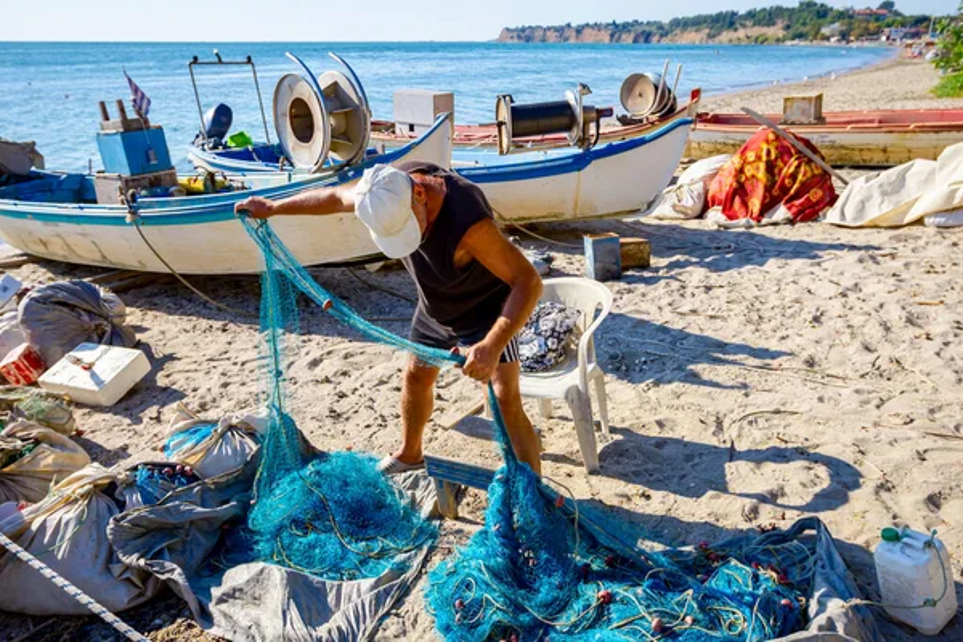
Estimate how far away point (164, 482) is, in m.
3.621
